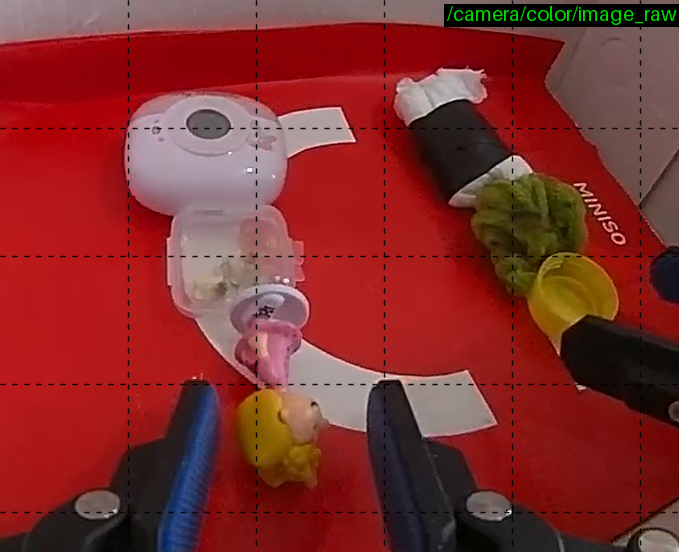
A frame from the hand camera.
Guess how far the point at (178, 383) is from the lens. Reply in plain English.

Somewhere near 14.5 centimetres.

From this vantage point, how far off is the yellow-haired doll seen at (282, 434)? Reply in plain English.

12.3 centimetres or so.

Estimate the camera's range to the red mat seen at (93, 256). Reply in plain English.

Roughly 16.1 centimetres from the viewpoint.

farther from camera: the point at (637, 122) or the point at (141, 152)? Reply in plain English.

Probably the point at (637, 122).

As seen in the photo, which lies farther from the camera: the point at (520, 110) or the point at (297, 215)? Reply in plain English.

The point at (520, 110) is farther.

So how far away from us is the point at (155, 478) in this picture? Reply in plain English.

Close to 8.5 centimetres.

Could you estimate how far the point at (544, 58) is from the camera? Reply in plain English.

Estimated at 26.1 centimetres.

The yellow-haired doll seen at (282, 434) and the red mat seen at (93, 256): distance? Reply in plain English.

approx 8.2 centimetres

